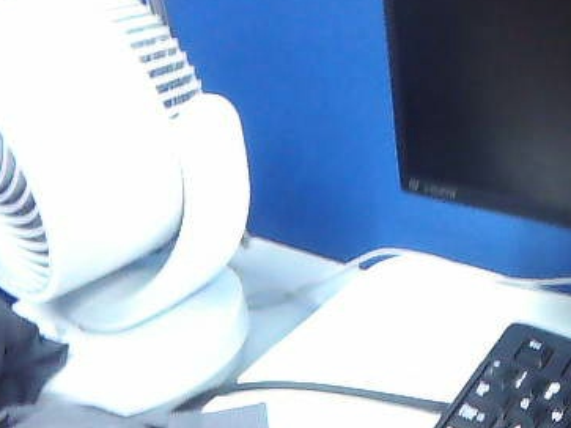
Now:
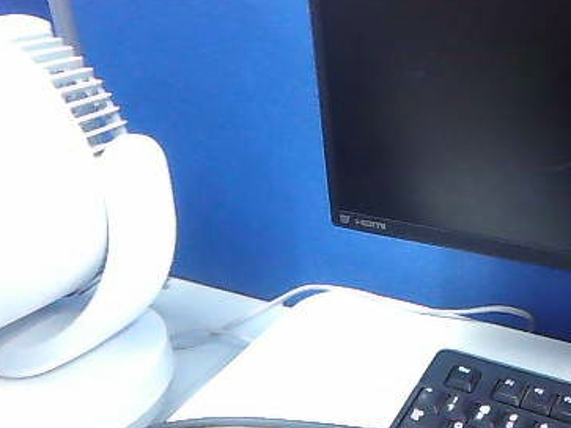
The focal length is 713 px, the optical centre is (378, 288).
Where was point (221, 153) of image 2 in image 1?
[299, 114]
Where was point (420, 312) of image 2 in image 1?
[496, 281]
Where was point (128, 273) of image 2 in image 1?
[202, 234]
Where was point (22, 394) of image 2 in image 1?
[105, 347]
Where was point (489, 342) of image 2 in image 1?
[567, 316]
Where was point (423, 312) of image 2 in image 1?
[499, 281]
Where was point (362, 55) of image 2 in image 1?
[434, 13]
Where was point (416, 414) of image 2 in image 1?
[481, 389]
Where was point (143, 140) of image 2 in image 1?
[218, 102]
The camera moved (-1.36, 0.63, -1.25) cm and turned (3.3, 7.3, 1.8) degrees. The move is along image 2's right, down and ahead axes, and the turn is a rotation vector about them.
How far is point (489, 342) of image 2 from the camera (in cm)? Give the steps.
Same point in image 1: (567, 316)
Lens distortion: small
Corrected for the turn = (567, 316) rotated by (-3.3, -7.3, -1.8) degrees = (474, 352)
Shift in x = 474 − 489 = -15 px
Pixels from centre = 474 − 378 = 96 px
Depth = (focal length × move right − pixels from centre × move ahead) / shift = (713 × (-1.36) − 96 × (-1.25)) / (-15) = (-969.68 − (-120)) / (-15) = -849.68 / (-15) = 56.6 cm
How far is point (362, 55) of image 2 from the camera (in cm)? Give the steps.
Same point in image 1: (434, 13)
Lens distortion: small
Corrected for the turn = (434, 13) rotated by (-3.3, -7.3, -1.8) degrees = (335, 59)
Shift in x = 335 − 362 = -27 px
Pixels from centre = 335 − 378 = -43 px
Depth = (focal length × move right − pixels from centre × move ahead) / shift = (713 × (-1.36) − (-43) × (-1.25)) / (-27) = (-969.68 − 53.75) / (-27) = -1023.43 / (-27) = 37.9 cm
